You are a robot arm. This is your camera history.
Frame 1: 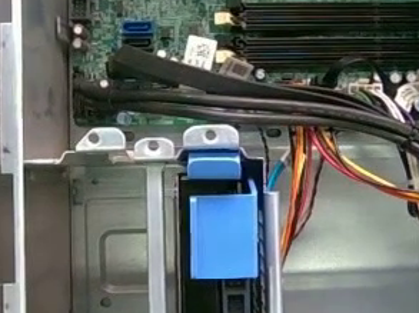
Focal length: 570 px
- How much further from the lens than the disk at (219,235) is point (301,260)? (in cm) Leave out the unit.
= 16
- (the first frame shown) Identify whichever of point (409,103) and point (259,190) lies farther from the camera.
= point (409,103)
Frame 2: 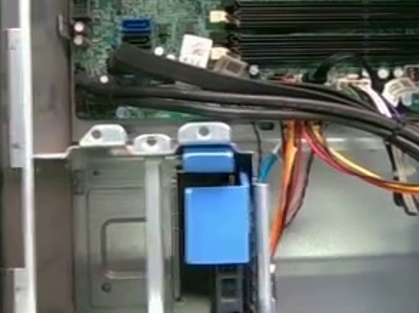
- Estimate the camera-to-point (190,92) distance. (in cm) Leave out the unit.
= 26
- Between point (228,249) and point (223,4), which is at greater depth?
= point (223,4)
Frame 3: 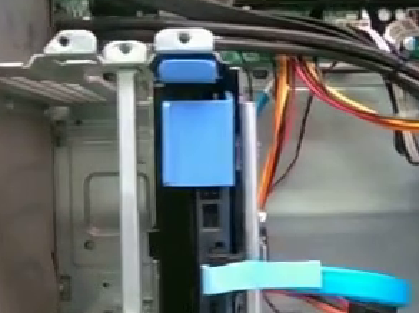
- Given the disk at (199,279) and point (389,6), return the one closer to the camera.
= disk at (199,279)
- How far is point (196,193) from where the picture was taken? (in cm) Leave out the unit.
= 18
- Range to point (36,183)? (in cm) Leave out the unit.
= 29
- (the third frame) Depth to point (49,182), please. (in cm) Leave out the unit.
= 31
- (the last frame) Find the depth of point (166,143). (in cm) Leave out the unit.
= 17
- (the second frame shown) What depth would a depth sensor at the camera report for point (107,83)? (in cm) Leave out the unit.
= 29
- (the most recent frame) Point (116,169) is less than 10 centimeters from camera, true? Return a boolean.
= False
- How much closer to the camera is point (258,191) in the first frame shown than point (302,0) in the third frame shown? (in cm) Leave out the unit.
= 12
